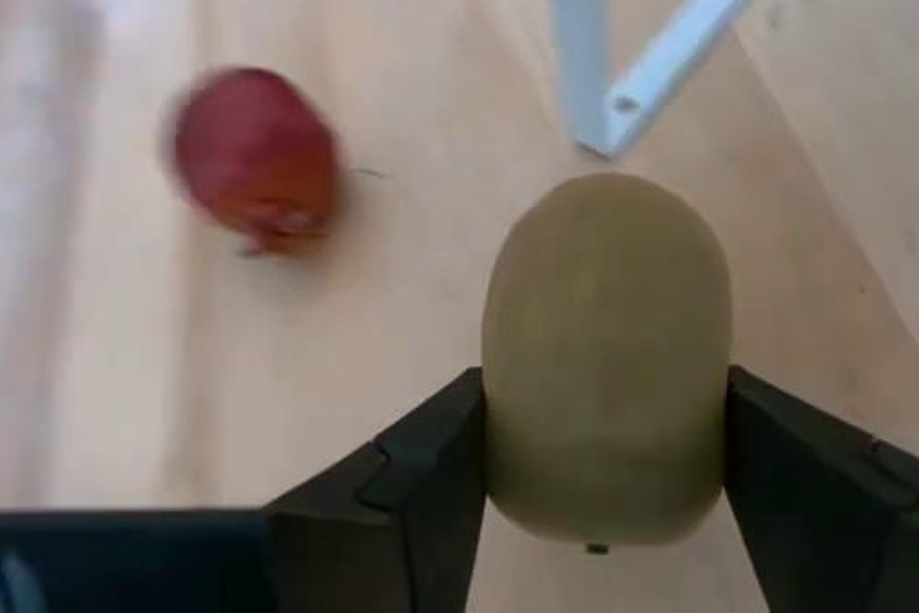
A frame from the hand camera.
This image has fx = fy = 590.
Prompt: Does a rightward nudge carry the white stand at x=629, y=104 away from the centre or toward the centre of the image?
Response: away from the centre

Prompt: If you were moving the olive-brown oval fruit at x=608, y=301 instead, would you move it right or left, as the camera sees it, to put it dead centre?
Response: left

